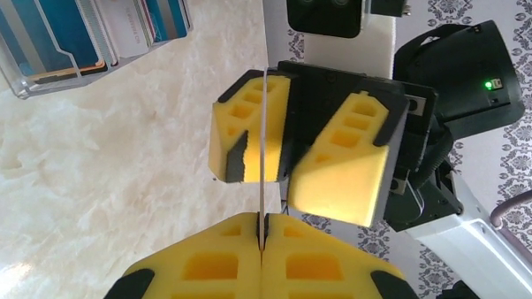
> Report the distance the pale VIP card at column 118, row 5 lies ahead of the fingertips along the gripper's heading. Report lengths in cm. No need to be exact.
19 cm
> How far sideways must you move the gripper to be aligned with the pale VIP card at column 118, row 5 in cm? No need to be exact.
10 cm left
> Hand frame: the pale VIP card at column 118, row 5's up/down offset from the tool axis in cm? No need to be exact.
3 cm up
